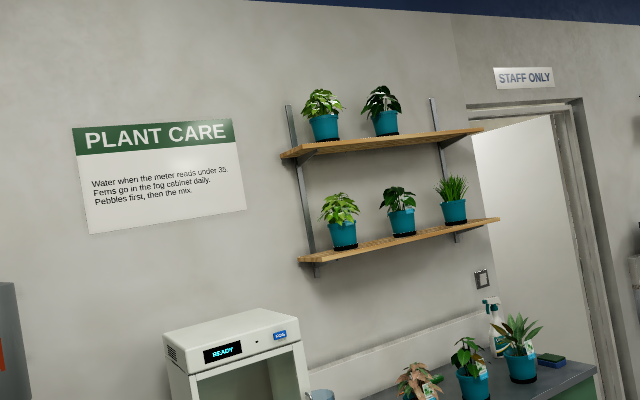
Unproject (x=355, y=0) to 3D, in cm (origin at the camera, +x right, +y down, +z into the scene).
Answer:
(16.3, -91.7, 224.9)

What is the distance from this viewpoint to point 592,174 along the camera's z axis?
3020 millimetres

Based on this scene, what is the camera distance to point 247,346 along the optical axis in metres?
1.37

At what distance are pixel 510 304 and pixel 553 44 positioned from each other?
1.79 metres

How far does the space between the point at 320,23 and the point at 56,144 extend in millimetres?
1180

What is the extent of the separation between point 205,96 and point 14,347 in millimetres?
1049

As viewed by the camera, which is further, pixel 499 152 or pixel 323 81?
pixel 499 152

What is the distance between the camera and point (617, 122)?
3162mm

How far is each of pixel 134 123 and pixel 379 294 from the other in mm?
1219

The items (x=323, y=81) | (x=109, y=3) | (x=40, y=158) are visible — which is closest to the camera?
(x=40, y=158)

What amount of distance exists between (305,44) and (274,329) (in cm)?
124.8

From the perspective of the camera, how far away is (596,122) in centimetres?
305.2

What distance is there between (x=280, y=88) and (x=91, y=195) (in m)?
0.84

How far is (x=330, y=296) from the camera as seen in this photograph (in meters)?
2.03

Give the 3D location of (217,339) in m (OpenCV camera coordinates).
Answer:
(-0.280, 0.381, 1.336)

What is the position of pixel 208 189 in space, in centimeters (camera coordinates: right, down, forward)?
(-41.6, -3.9, 182.6)

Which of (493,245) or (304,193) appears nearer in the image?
(304,193)

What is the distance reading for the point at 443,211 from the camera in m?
2.22

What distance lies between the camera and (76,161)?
162.6cm

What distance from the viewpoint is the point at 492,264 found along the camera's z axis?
2496 mm

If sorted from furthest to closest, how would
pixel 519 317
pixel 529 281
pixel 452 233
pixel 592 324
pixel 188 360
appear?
pixel 529 281, pixel 592 324, pixel 452 233, pixel 519 317, pixel 188 360

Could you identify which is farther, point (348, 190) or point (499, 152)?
point (499, 152)

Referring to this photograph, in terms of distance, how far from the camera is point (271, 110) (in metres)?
1.99
